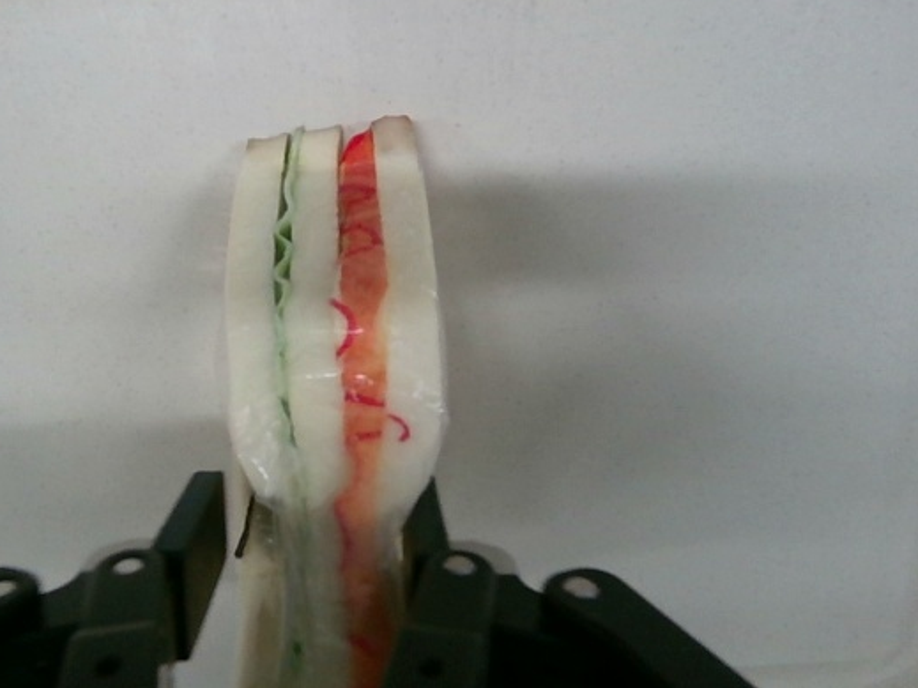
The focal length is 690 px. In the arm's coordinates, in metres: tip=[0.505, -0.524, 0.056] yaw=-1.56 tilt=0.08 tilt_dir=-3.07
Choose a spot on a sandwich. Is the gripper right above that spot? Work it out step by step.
Sandwich: at (335, 365)
Spot straight below the gripper: (316, 506)
Error right in the picture ≈ 0.006 m
Error up in the picture ≈ 0.042 m
Picture right, in the arm's axes = (cos(yaw), sin(yaw)) = (cos(-1.56), sin(-1.56)) = (0.011, -1.000)
Picture up, in the arm's axes = (-sin(yaw), cos(yaw)) = (1.000, 0.011)
Move = error right × picture right + error up × picture up = 0.006 × (0.011, -1.000) + 0.042 × (1.000, 0.011) = (0.042, -0.006) m
Target = tip + move = (0.505, -0.524) + (0.042, -0.006) = (0.547, -0.530) m
Distance to move = √(0.042² + (-0.006)²) = 0.042 m
Lined up (within 0.02 m)? 0.042 ≥ 0.02, so no
